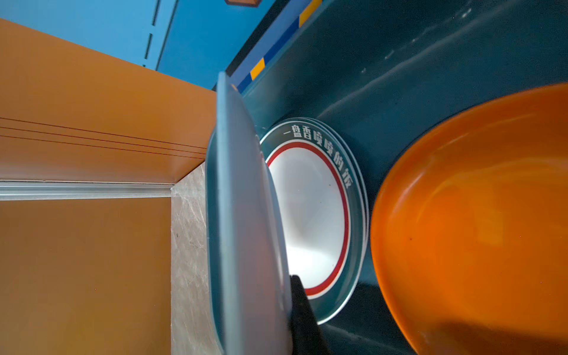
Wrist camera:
1. Which would the camera see as farther away: the spot at <342, 186> or the spot at <171, 122>?
the spot at <171, 122>
2. Which would the camera see as farther away: the spot at <351, 129> or the spot at <449, 197>?
the spot at <351, 129>
3. How far back from the lens is the spot at <430, 33>?
approximately 0.134 m
4. Report the depth value at the spot at <444, 336>.
approximately 0.114 m
5. What's the camera's distance to the spot at <447, 253>?
approximately 0.120 m
